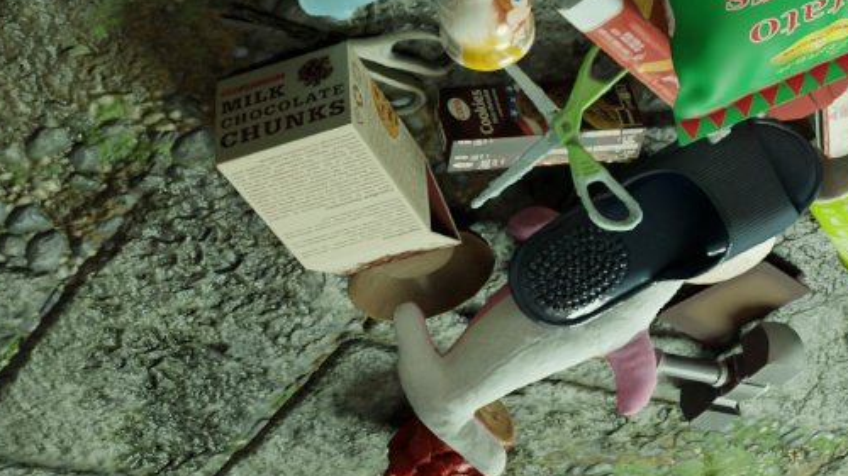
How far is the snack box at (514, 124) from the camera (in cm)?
110.6
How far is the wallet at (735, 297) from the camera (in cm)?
138.0
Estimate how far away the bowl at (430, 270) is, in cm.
121.0
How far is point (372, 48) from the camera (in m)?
1.032
